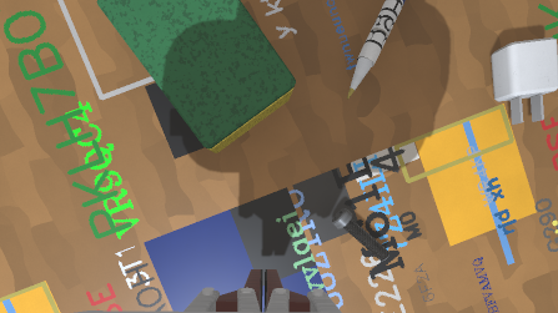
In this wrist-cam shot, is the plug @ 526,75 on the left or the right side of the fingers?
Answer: The plug @ 526,75? right.
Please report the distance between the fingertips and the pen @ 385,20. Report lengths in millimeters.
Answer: Looks like 164 millimeters.
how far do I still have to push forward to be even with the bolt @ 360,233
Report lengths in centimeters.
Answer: The bolt @ 360,233: 2.4 centimeters.
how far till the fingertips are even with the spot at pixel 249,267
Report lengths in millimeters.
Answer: It's 31 millimeters.
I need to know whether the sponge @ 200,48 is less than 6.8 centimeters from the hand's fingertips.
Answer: no
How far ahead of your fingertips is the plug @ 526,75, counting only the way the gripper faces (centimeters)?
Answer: Estimated 1.9 centimeters.
